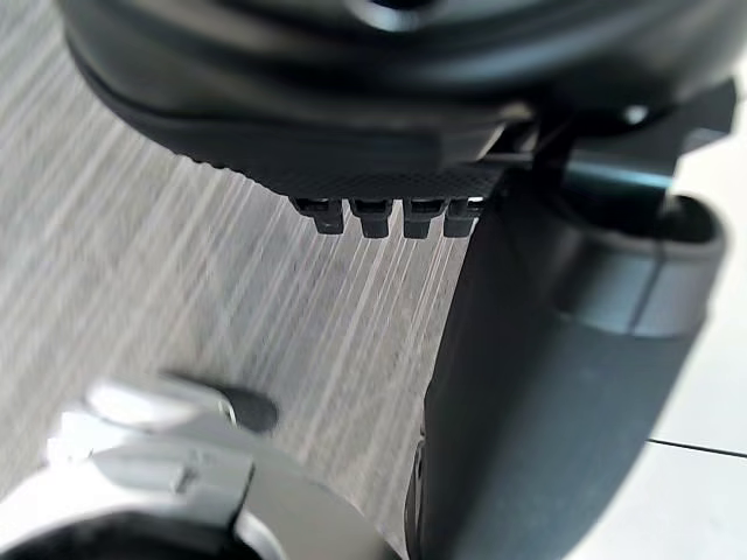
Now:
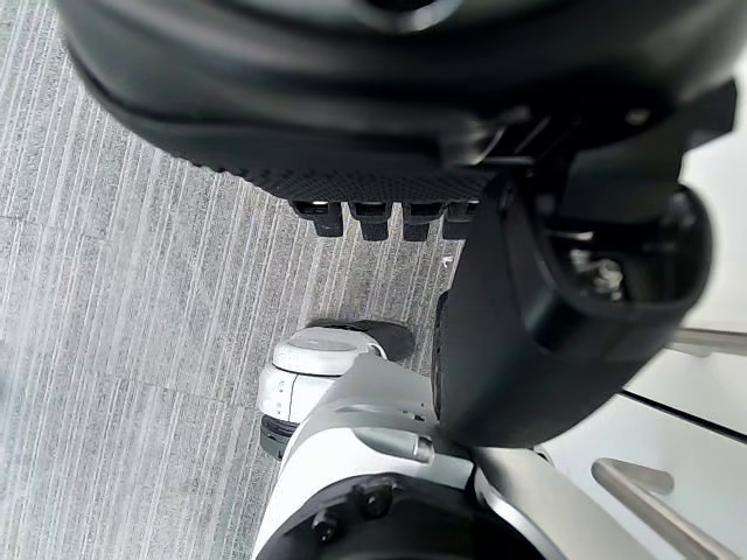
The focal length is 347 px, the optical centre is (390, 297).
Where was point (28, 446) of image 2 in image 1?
out of view
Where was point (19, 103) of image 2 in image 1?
[39, 95]
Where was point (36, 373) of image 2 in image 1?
out of view
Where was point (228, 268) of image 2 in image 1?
[260, 322]
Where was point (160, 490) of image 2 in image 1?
out of view
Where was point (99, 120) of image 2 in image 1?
[142, 144]
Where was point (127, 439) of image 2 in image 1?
hidden
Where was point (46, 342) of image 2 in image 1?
out of view
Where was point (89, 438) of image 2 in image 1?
hidden
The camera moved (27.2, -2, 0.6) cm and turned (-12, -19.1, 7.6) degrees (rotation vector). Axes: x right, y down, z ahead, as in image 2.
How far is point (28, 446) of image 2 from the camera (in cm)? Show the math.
In image 1: out of view, so can't triangulate
Estimated depth ≈ 63.0 cm
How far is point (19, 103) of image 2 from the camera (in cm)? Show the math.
In image 1: (39, 95)
Lens distortion: too large to triangulate
Estimated depth ≈ 60.6 cm
